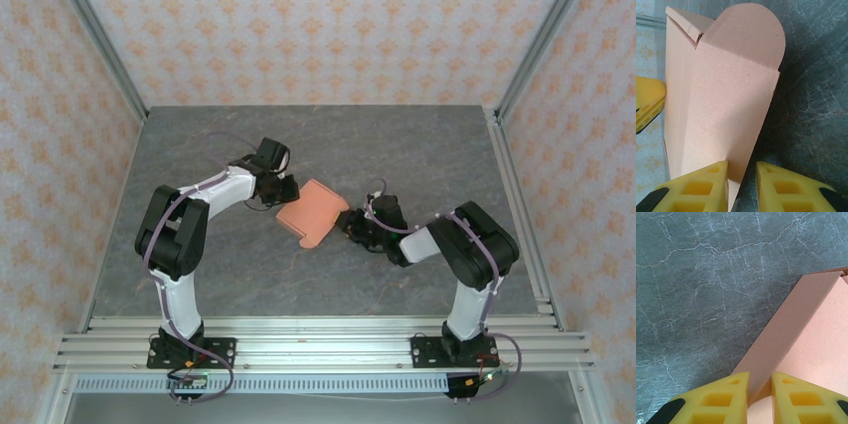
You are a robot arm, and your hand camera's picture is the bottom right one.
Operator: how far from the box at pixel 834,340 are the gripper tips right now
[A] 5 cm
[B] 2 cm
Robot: A
